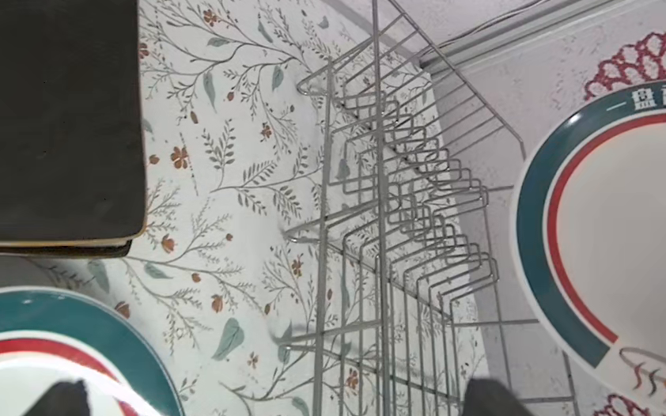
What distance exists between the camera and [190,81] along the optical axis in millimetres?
403

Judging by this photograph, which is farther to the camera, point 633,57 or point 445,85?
point 445,85

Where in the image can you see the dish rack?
(390,226)

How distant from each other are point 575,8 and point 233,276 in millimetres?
616

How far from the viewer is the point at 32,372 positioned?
26.8 cm

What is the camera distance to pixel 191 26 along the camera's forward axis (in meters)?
0.416

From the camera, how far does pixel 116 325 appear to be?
28.8cm

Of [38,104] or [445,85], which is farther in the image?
[445,85]

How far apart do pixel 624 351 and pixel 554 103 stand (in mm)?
515

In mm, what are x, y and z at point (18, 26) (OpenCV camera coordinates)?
(-177, -95, 269)

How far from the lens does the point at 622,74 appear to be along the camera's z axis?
732mm

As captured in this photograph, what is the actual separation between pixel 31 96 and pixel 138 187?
7.7 centimetres

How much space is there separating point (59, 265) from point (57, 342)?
45 mm

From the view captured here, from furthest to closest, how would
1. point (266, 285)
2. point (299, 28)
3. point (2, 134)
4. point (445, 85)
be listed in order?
1. point (445, 85)
2. point (299, 28)
3. point (266, 285)
4. point (2, 134)

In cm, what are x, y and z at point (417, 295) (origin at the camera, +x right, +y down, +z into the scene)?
(8.5, 8.1, 61.1)

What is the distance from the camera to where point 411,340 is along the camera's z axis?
59.6cm

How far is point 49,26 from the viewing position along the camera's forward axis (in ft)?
0.932

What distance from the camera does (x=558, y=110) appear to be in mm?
777
